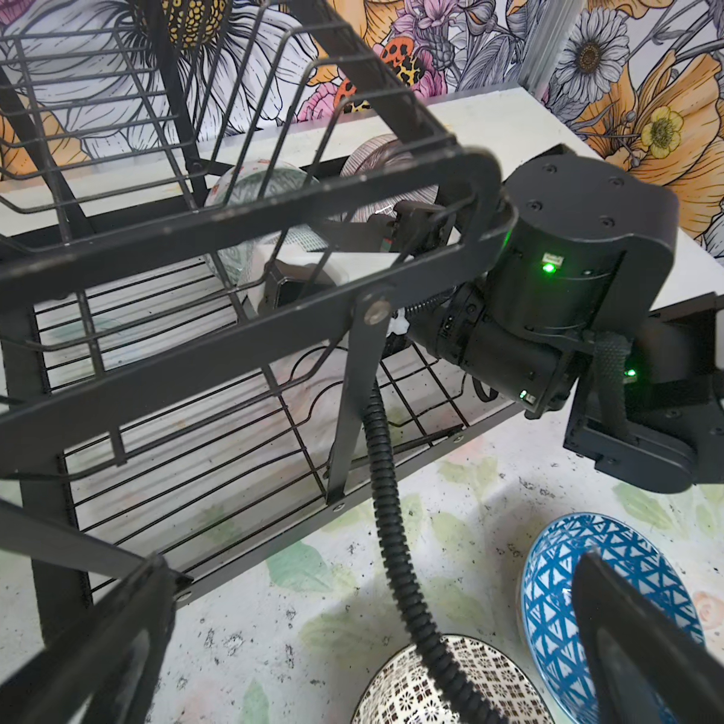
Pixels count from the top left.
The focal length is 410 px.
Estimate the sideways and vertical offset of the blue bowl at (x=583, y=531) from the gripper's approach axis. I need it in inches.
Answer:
Right by 5.9 inches, down by 5.8 inches.
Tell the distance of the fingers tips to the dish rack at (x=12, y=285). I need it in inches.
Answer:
3.4 inches.
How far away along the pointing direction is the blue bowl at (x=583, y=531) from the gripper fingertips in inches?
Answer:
5.4 inches.
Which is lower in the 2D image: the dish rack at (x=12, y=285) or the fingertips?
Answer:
The fingertips.
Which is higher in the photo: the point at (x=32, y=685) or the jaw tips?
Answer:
The jaw tips.
